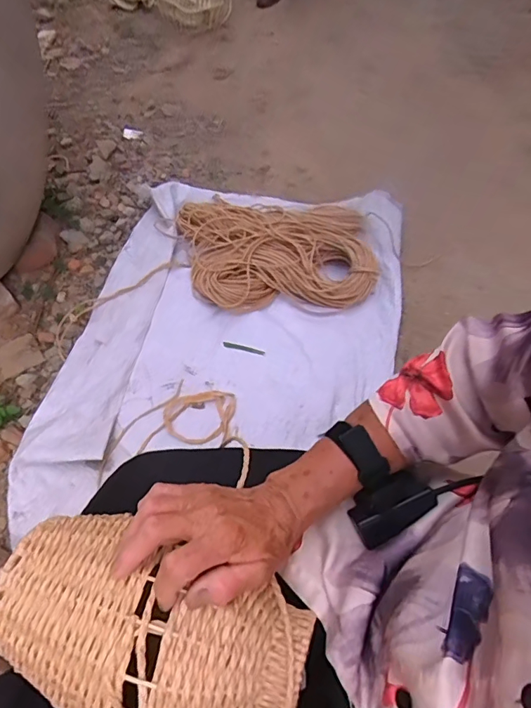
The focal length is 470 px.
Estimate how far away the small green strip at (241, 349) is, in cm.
107.0
